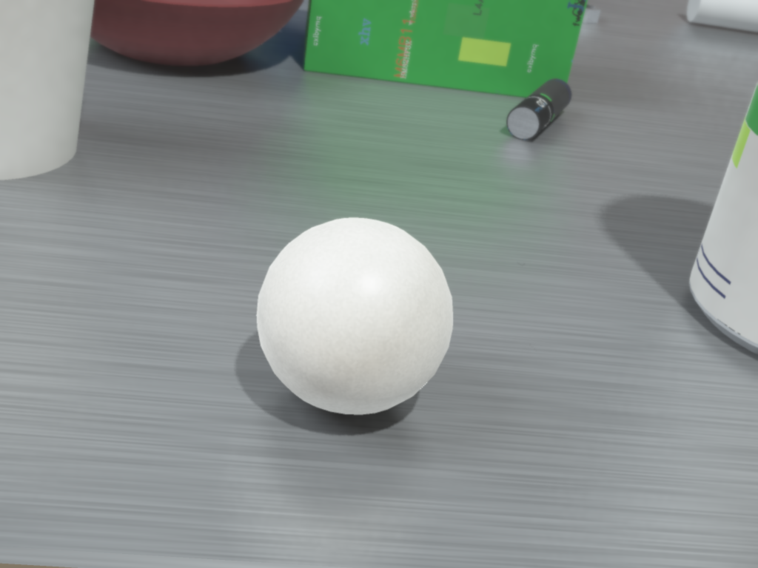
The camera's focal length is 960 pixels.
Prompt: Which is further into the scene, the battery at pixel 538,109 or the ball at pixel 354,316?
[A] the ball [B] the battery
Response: [B] the battery

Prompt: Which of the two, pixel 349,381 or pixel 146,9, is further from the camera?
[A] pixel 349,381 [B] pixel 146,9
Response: [B] pixel 146,9

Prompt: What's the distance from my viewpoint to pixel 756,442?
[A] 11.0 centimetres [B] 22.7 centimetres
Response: [B] 22.7 centimetres

